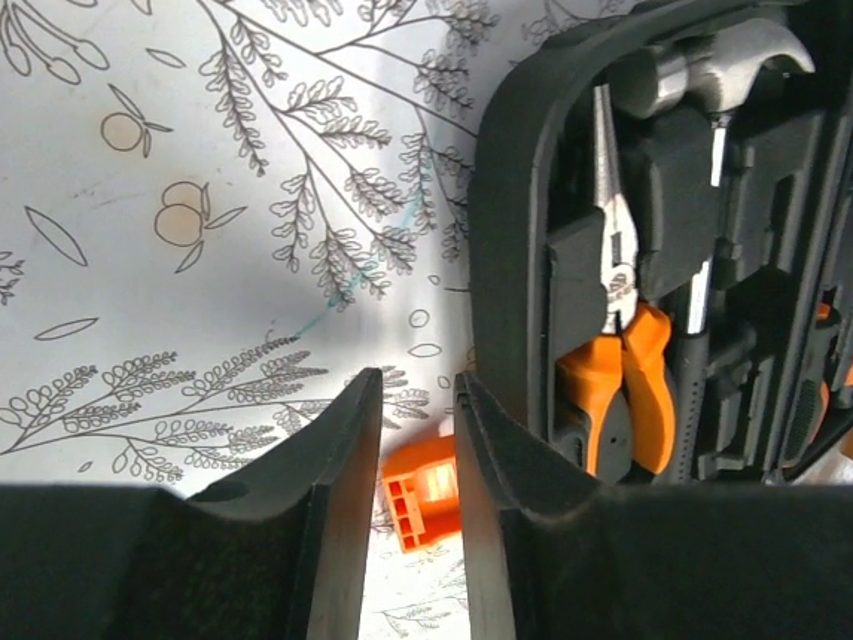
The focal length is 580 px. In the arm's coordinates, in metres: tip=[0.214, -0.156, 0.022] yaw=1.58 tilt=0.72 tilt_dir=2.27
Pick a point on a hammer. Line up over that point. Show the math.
Hammer: pixel (715, 69)
Where the gripper would land: (386, 355)
Gap right in the picture ≈ 0.091 m
Gap up in the picture ≈ 0.073 m
Picture right, in the arm's axes = (cos(yaw), sin(yaw)) = (cos(1.58), sin(1.58)) = (-0.009, 1.000)
Picture up, in the arm's axes = (-sin(yaw), cos(yaw)) = (-1.000, -0.009)
Move = gap right × picture right + gap up × picture up = 0.091 × (-0.009, 1.000) + 0.073 × (-1.000, -0.009) = (-0.074, 0.090) m
Target = tip + move = (0.214, -0.156) + (-0.074, 0.090) = (0.140, -0.066) m
Length of the move = √((-0.074)² + 0.090²) = 0.117 m
Lined up to begin with (within 0.02 m)? 0.117 ≥ 0.02, so no
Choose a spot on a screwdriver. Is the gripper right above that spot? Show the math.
Screwdriver: pixel (815, 390)
Where the gripper would land: (386, 355)
Gap right in the picture ≈ 0.213 m
Gap up in the picture ≈ -0.072 m
Picture right, in the arm's axes = (cos(yaw), sin(yaw)) = (cos(1.58), sin(1.58)) = (-0.009, 1.000)
Picture up, in the arm's axes = (-sin(yaw), cos(yaw)) = (-1.000, -0.009)
Move = gap right × picture right + gap up × picture up = 0.213 × (-0.009, 1.000) + (-0.072) × (-1.000, -0.009) = (0.070, 0.214) m
Target = tip + move = (0.214, -0.156) + (0.070, 0.214) = (0.284, 0.058) m
Length of the move = √(0.070² + 0.214²) = 0.225 m
Lined up (within 0.02 m)? 0.225 ≥ 0.02, so no
